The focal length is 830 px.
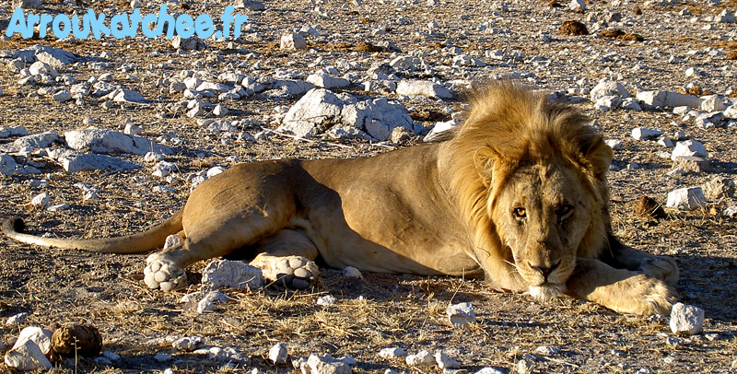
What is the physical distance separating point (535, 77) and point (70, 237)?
7.40 meters

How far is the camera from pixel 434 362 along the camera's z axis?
126 inches

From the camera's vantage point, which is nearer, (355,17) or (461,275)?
(461,275)

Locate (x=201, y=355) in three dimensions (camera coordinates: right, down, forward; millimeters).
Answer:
(-656, 660, 3238)

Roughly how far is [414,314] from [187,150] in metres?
4.08

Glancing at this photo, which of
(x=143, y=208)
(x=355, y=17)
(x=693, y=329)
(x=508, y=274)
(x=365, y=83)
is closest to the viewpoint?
(x=693, y=329)

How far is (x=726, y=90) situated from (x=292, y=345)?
8.85m

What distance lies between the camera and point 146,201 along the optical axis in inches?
238

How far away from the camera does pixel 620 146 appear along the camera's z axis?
25.4ft

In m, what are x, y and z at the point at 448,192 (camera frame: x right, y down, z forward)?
(0.45, 0.03, 4.64)

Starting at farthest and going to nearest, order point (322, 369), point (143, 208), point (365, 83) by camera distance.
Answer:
point (365, 83)
point (143, 208)
point (322, 369)

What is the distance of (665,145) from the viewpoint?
782 cm

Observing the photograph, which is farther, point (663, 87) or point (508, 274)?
point (663, 87)

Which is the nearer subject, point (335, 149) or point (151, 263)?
point (151, 263)

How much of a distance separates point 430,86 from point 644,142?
8.76 feet

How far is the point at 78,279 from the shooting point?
4.35 meters

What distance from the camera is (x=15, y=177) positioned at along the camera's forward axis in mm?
6387

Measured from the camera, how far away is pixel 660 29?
1590cm

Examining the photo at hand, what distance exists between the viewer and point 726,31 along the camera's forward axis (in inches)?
623

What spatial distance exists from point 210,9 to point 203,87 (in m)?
8.06

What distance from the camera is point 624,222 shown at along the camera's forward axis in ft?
18.8

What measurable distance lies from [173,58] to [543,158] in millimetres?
8716

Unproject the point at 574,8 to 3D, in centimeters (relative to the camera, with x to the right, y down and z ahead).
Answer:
(462, -400, 1853)
